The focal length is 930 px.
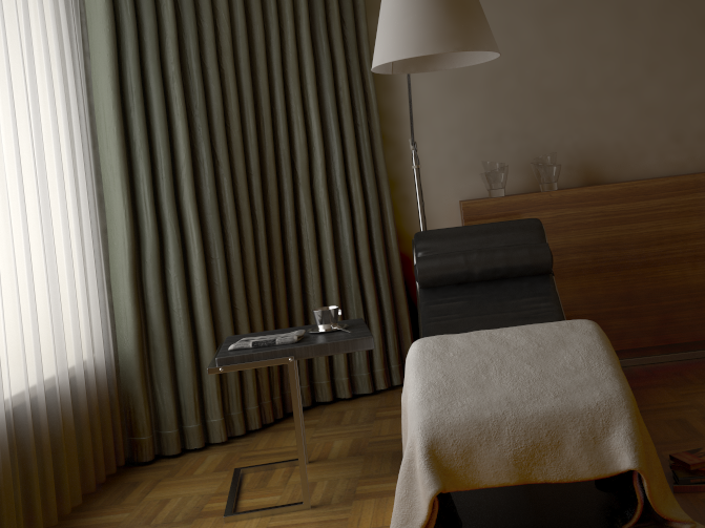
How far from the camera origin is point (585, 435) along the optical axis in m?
2.48

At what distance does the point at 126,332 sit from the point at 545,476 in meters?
2.05

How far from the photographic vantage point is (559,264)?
4.54 m

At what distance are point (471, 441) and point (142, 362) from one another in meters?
1.85

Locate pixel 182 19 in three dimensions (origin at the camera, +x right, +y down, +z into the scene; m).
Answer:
(-0.75, -1.08, 4.06)

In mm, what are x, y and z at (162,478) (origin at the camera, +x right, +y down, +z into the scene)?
(-722, 810, 3748)

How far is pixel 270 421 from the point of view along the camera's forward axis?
14.2ft

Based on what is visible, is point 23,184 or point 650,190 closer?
point 23,184

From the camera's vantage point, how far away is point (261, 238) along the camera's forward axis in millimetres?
4330

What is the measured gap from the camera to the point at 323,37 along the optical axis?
457cm

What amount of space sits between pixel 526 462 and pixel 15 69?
6.99 ft

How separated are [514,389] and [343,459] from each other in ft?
3.98

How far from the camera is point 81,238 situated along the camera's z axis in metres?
3.69

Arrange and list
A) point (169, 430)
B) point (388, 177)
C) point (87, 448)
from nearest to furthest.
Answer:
1. point (87, 448)
2. point (169, 430)
3. point (388, 177)

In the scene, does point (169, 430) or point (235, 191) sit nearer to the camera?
point (169, 430)

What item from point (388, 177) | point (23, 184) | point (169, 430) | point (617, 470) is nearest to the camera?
point (617, 470)

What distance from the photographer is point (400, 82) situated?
4.97m

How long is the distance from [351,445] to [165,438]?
78 centimetres

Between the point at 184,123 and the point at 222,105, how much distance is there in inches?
8.9

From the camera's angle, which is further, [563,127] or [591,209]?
[563,127]

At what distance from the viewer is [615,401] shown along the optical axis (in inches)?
98.8

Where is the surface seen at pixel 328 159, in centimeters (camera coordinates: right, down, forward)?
(-12, -52, 462)

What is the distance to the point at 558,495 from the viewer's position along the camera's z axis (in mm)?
2913
